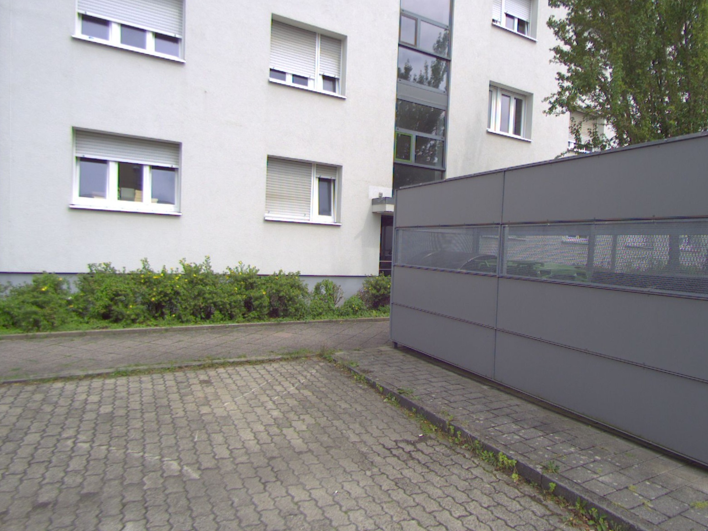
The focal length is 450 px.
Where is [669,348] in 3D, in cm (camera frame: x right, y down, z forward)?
(228, 58, 307)

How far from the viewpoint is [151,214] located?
8.75 meters

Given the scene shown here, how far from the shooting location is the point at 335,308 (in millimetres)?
8866

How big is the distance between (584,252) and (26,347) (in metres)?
6.41

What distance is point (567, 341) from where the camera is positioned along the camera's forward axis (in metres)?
3.88

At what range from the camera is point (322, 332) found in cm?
715

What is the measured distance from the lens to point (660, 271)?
10.3ft

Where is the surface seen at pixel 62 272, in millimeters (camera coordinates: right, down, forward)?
(-4936, 109, 8029)

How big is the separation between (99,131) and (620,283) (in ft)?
29.0

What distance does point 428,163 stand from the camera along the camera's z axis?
11.6 metres

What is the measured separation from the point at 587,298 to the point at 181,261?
7004 mm

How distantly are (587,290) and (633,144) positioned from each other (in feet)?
3.88

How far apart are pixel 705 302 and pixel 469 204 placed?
8.67ft

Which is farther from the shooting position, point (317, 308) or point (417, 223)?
point (317, 308)

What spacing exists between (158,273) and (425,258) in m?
4.66

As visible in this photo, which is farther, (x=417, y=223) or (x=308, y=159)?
(x=308, y=159)

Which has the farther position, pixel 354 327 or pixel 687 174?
pixel 354 327

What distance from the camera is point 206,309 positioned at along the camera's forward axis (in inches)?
326

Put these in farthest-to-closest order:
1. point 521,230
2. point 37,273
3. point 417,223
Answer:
1. point 37,273
2. point 417,223
3. point 521,230

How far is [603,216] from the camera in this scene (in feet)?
11.7

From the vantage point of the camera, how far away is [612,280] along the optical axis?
3.48m

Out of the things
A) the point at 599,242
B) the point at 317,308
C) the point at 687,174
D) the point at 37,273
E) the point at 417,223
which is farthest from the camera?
the point at 317,308

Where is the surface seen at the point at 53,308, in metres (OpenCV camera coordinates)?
(-4.35, 0.61, 6.88)
